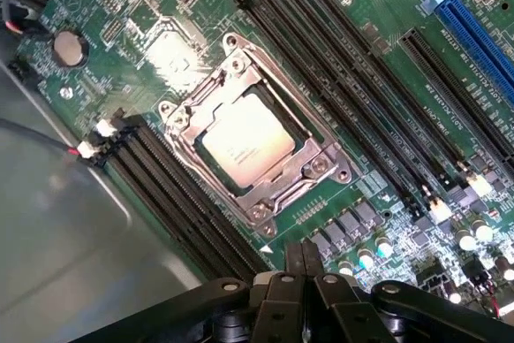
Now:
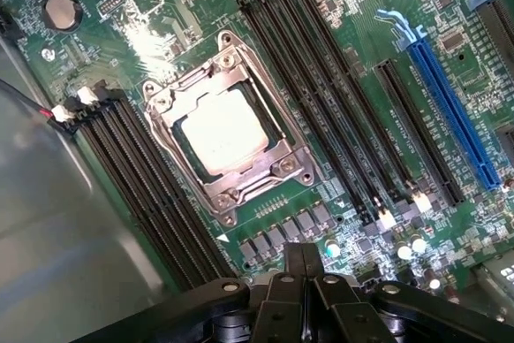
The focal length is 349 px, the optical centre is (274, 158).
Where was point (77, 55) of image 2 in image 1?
[92, 88]
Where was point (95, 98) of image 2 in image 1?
[114, 129]
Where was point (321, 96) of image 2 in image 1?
[344, 84]
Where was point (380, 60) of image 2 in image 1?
[404, 30]
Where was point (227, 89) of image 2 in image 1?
[241, 95]
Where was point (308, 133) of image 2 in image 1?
[336, 126]
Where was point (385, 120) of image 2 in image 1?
[422, 97]
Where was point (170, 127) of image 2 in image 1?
[191, 145]
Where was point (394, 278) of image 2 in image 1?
[459, 271]
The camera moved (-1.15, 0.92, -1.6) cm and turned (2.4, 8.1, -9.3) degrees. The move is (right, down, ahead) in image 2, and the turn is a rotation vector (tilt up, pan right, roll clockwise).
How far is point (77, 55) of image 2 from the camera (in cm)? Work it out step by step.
In image 1: (92, 88)
Lens distortion: small
Without the rotation = (92, 88) rotated by (-2.4, -8.1, 9.3) degrees = (40, 63)
Disparity in x = 40 − 77 = -37 px
Pixels from centre = 40 − 274 = -234 px
Depth = (focal length × move right − pixels from centre × move ahead) / disparity = (349 × (-1.15) − (-234) × (-1.6)) / (-37) = (-401.35 − 374.4) / (-37) = -775.75 / (-37) = 21.0 cm
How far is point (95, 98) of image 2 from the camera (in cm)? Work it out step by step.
In image 1: (114, 129)
Lens distortion: small
Without the rotation = (114, 129) rotated by (-2.4, -8.1, 9.3) degrees = (57, 110)
Disparity in x = 57 − 95 = -38 px
Pixels from centre = 57 − 274 = -217 px
Depth = (focal length × move right − pixels from centre × move ahead) / disparity = (349 × (-1.15) − (-217) × (-1.6)) / (-38) = (-401.35 − 347.2) / (-38) = -748.55 / (-38) = 19.7 cm
